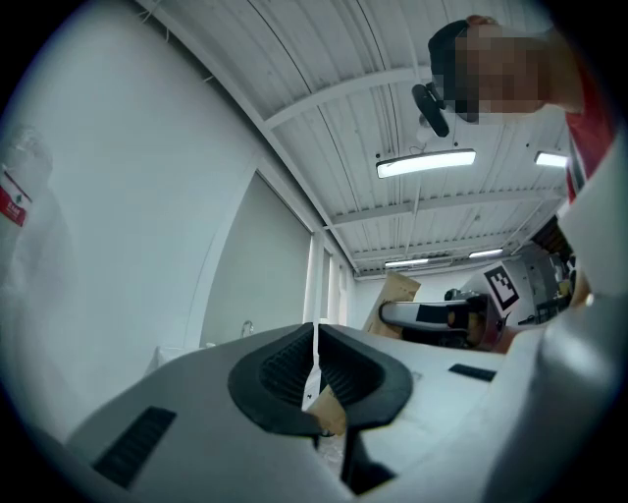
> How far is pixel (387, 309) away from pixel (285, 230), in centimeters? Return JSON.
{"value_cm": 192.6}
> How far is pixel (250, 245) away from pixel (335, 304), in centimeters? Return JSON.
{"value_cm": 250.8}
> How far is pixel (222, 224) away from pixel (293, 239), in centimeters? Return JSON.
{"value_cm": 128.0}
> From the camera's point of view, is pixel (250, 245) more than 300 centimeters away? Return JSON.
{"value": false}
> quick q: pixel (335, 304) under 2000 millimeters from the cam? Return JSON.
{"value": false}
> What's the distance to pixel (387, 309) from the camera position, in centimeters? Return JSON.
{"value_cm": 15.8}
